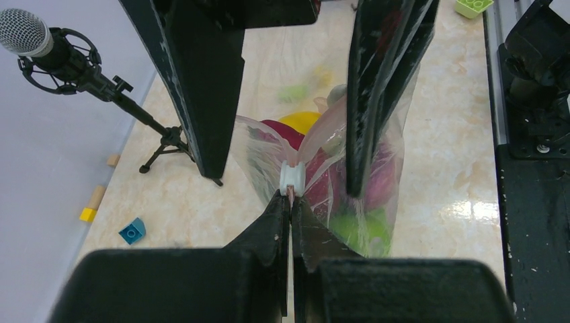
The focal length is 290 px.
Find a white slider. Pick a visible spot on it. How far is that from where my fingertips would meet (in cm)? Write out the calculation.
Where the fingertips would meet: at (289, 199), depth ~ 14.9 cm
White slider: at (292, 177), depth ~ 12.4 cm
Ahead = object depth - fingertip depth = 12.4 - 14.9 = -2.5 cm
Right of the fingertips ~ 0.1 cm
Down from the fingertips ~ -1.3 cm
Distance = sqrt(ahead**2 + right**2 + down**2) = sqrt((-2.5)**2 + 0.1**2 + (-1.3)**2) = 2.8 cm
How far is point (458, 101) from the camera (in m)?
0.449
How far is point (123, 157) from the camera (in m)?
0.636
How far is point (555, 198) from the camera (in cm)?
35.5
